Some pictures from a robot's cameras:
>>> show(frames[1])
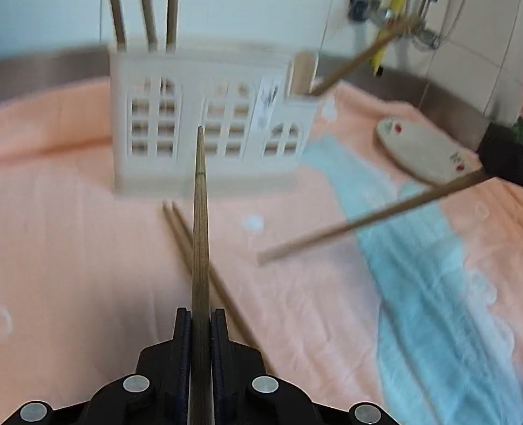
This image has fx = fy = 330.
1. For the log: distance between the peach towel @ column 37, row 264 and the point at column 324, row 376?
Around 227 mm.
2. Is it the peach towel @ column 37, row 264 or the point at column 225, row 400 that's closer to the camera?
The point at column 225, row 400.
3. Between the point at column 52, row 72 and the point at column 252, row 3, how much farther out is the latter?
Around 91 mm.
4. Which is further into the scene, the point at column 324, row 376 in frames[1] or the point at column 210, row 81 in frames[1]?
The point at column 210, row 81 in frames[1].
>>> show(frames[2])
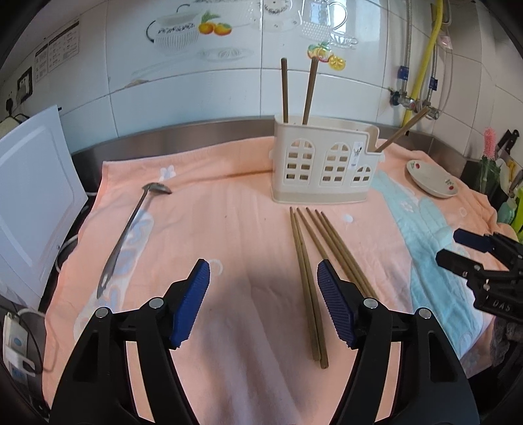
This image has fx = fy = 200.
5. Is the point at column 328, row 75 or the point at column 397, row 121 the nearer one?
The point at column 328, row 75.
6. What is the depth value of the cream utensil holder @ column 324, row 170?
Around 311 mm.
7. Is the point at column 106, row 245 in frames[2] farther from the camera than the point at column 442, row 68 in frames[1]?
No.
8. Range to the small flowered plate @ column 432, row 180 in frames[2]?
Around 440 mm.
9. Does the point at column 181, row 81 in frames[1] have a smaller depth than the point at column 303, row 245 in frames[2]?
Yes.
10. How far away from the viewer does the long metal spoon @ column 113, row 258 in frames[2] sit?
Around 229 mm.
